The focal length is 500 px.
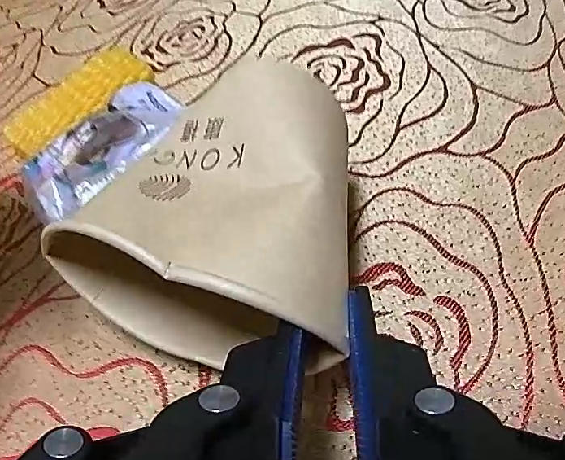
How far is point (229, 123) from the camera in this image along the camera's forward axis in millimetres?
142

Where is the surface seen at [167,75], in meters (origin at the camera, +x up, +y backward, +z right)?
(0.081, -0.253, -0.063)

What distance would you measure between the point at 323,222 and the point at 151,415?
7.8 centimetres

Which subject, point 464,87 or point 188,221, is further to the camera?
point 464,87

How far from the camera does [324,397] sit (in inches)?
5.44

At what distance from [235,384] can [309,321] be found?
0.073 ft

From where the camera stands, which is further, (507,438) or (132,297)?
(132,297)

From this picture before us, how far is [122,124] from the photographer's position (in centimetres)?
17.8

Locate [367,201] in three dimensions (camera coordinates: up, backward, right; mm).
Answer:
(10, -181, 31)

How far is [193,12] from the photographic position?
29.8cm

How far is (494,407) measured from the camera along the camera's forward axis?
0.416 feet

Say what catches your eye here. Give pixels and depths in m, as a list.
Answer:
- paper bag (234, 234): 0.116 m

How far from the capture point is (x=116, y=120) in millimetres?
179

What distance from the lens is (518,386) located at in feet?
0.425

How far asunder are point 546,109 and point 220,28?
0.612 ft

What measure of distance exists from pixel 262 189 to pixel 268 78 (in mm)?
43

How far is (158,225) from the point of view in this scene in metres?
0.117
